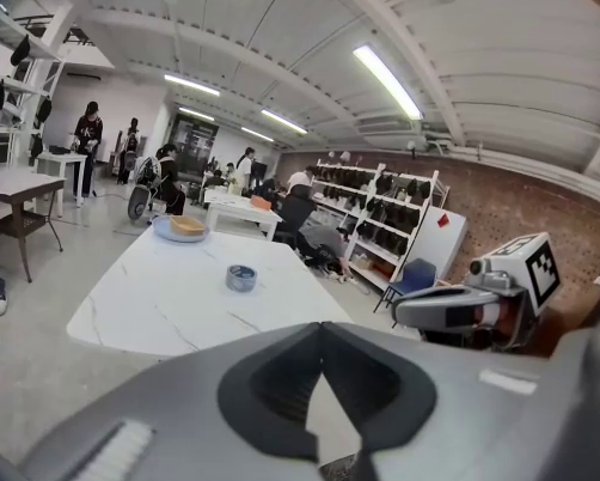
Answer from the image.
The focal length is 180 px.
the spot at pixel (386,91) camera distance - 2.01 m
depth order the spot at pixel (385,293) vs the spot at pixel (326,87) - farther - The spot at pixel (326,87)
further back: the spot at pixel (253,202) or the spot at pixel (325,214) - The spot at pixel (325,214)
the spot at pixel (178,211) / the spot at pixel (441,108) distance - 3.96 m
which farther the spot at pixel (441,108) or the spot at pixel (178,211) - The spot at pixel (178,211)
